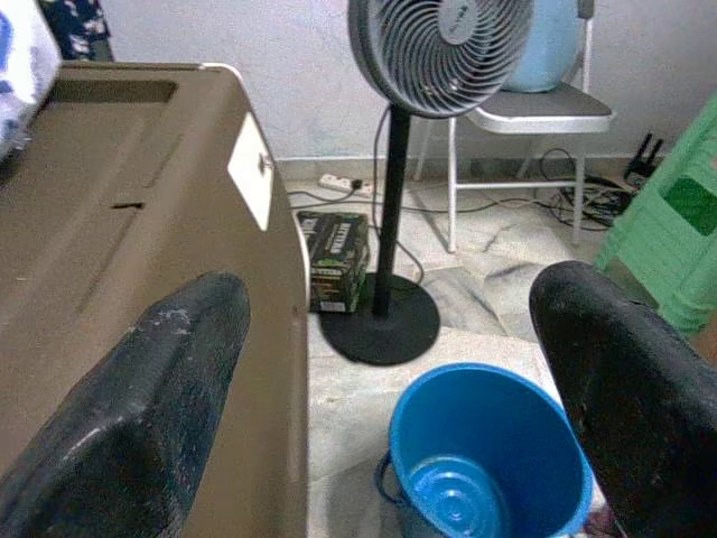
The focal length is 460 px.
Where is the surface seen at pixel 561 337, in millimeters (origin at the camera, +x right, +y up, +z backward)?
(38, -13, -88)

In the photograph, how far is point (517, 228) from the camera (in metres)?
1.369

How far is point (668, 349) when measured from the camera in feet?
0.211

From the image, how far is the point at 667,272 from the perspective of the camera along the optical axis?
1.033 meters

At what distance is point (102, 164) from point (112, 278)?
12.5 centimetres

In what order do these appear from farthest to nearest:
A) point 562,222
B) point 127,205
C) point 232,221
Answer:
point 562,222 → point 232,221 → point 127,205

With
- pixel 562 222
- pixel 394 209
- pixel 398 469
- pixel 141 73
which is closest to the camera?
pixel 141 73

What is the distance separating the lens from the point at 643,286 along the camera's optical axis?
1.103 meters

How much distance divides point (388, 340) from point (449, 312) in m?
0.189

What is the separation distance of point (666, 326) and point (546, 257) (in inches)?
51.10

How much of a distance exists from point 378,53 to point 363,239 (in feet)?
1.853

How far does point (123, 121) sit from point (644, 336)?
31.5cm

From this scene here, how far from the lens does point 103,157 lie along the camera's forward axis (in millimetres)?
261

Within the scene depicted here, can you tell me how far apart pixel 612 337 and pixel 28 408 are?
0.145 meters

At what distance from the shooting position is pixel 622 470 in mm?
71

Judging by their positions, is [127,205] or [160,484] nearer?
[160,484]

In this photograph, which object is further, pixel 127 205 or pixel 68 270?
pixel 127 205

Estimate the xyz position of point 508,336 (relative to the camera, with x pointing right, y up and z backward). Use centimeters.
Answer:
(33.9, -15.9, -106.3)

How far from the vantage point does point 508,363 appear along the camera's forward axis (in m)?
1.007

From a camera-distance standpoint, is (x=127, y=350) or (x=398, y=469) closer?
(x=127, y=350)

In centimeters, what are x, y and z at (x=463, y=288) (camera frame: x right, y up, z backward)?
(25.7, -5.2, -116.8)

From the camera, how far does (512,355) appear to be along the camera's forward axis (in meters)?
1.024

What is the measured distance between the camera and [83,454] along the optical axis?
2.09 inches
